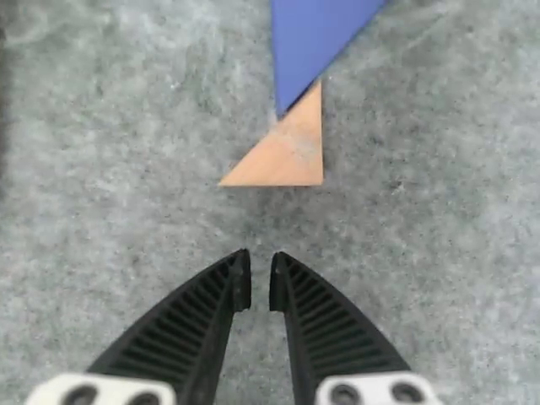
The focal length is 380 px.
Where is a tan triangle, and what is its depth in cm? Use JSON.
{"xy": [287, 155], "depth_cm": 12.6}
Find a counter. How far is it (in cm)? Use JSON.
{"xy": [102, 126], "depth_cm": 12.7}
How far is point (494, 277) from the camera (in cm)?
14.8
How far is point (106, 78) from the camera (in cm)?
12.6
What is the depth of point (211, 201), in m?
0.133
